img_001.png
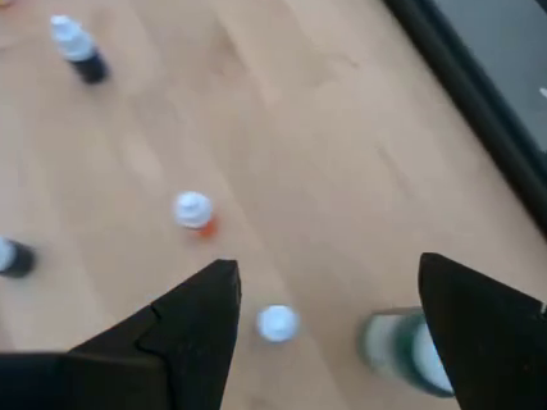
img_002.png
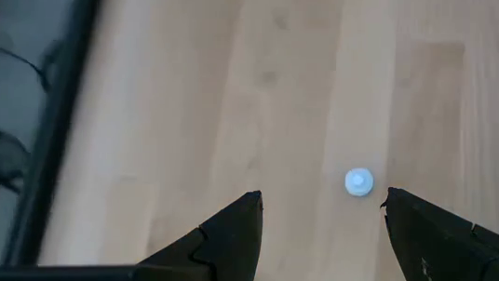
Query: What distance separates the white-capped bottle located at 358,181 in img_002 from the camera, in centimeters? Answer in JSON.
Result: {"answer_cm": 19.0}
